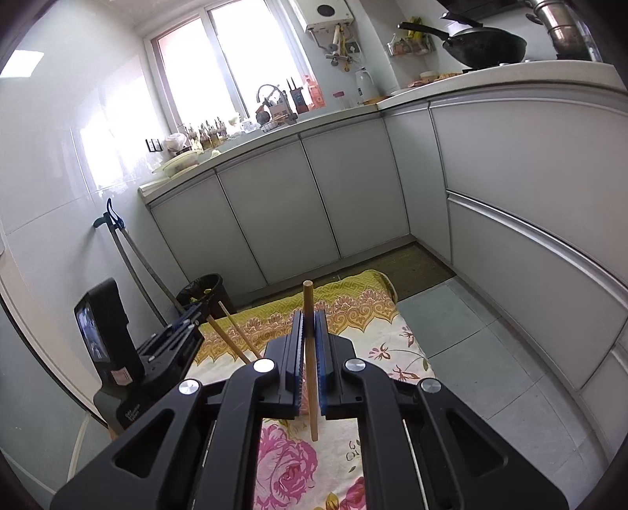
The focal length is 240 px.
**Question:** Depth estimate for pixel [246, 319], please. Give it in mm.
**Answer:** 630 mm

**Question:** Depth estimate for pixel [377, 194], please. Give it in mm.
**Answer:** 1112 mm

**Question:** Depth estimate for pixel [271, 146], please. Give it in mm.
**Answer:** 960 mm

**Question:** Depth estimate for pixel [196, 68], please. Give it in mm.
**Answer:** 1237 mm

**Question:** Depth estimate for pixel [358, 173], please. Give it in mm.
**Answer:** 1056 mm

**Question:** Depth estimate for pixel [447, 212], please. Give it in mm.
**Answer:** 785 mm

